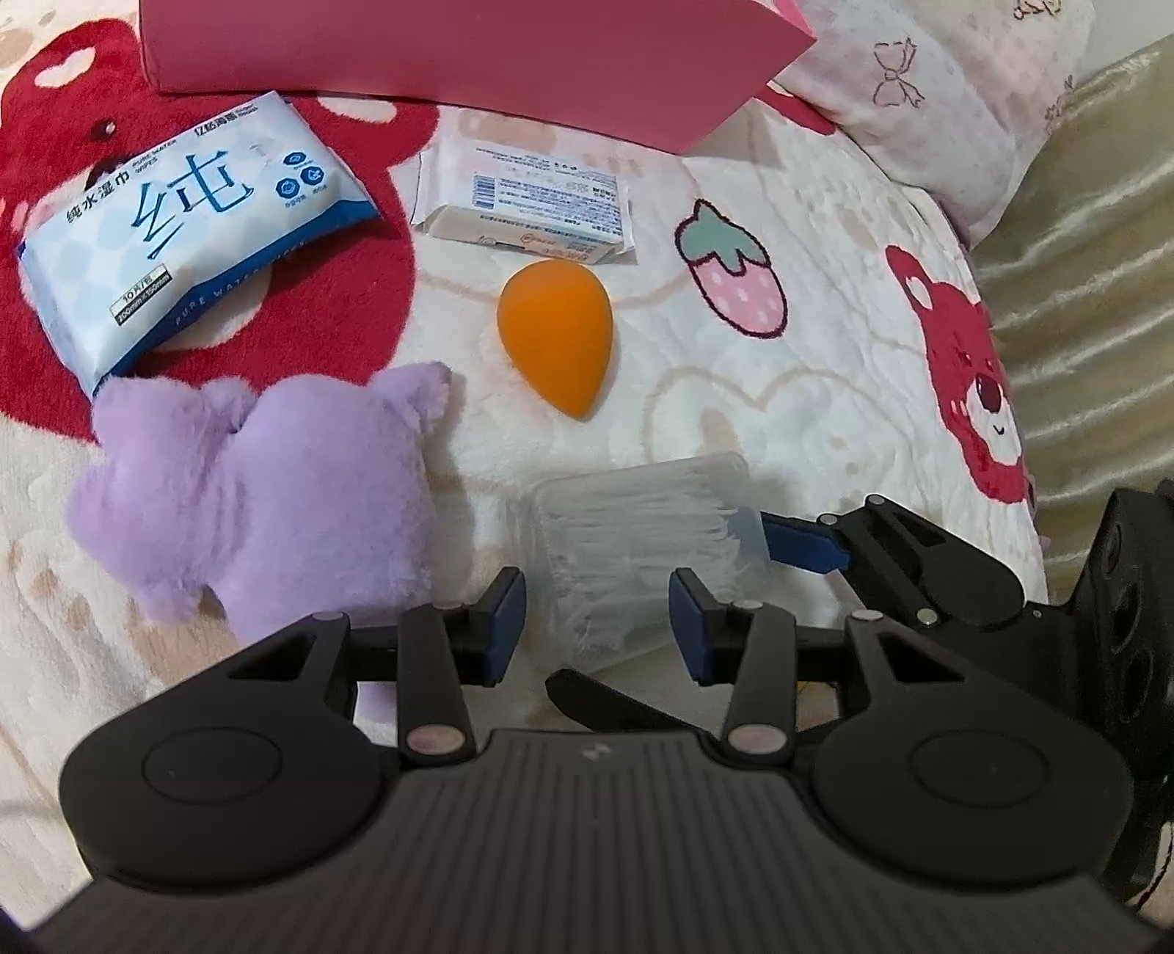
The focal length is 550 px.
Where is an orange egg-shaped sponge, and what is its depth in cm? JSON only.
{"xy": [552, 310], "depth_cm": 16.9}
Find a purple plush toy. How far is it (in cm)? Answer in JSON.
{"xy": [291, 501], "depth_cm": 11.1}
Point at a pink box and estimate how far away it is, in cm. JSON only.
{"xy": [658, 74], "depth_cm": 20.5}
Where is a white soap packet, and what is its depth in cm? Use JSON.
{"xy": [486, 194], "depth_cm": 18.5}
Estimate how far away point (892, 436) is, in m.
0.287
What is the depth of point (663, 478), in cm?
17.0
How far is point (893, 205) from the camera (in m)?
0.391
